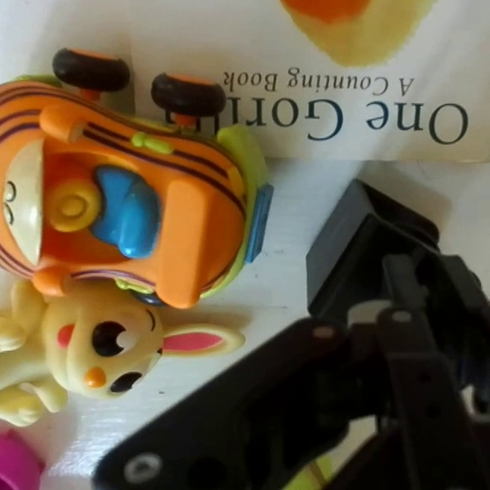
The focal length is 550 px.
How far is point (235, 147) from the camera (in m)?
0.209
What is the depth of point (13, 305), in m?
0.237
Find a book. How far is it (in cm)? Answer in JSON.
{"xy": [385, 58], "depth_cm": 23.3}
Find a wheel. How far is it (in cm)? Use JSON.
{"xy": [190, 95], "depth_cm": 20.9}
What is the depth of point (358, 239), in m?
0.207
